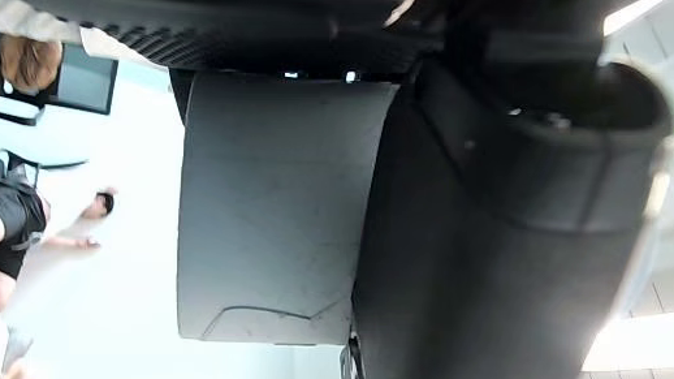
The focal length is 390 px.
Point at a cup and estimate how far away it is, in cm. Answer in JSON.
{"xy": [277, 206], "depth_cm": 7.6}
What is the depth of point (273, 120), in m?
0.078
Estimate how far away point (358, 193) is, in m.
0.074
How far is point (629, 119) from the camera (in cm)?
4.1
